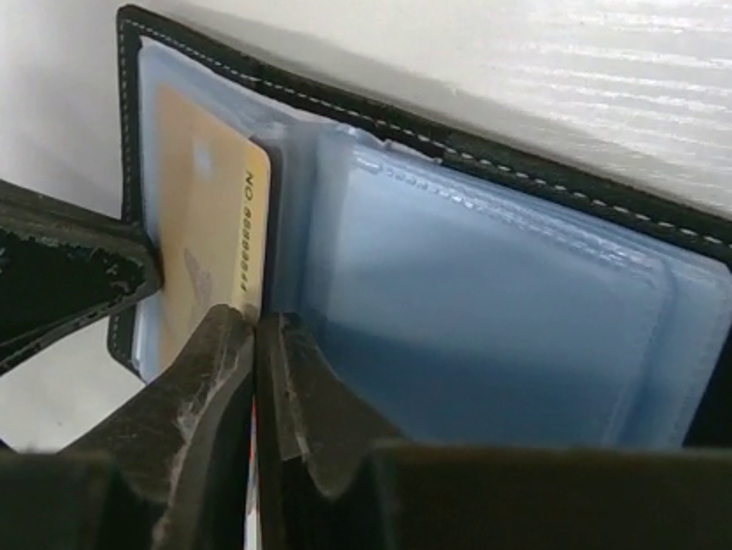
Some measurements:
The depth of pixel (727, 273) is 0.11 m.
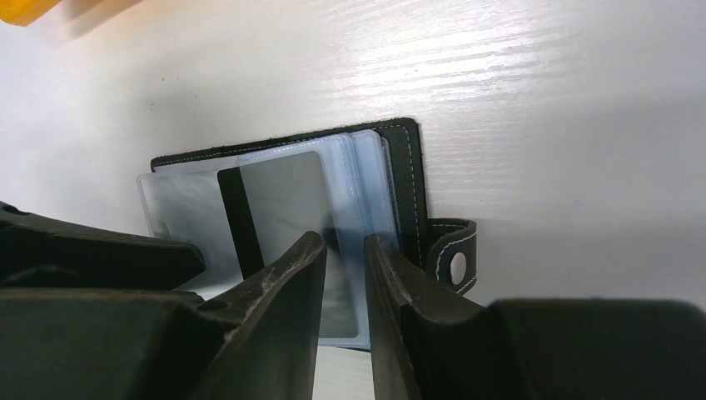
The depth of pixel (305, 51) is 0.15 m.
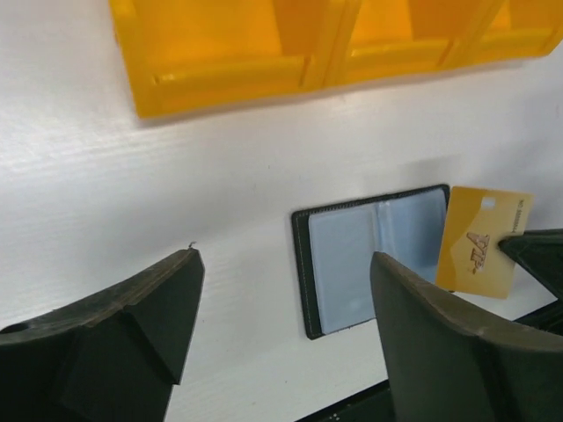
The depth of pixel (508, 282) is 0.27 m.
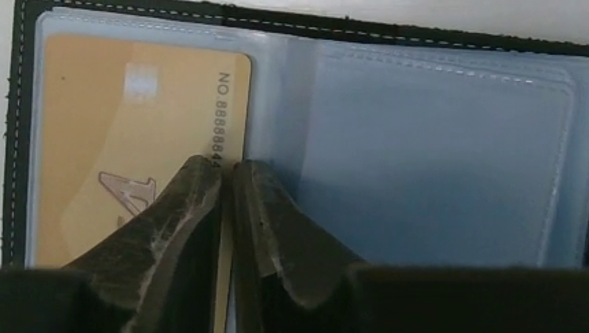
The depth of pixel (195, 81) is 0.15 m.
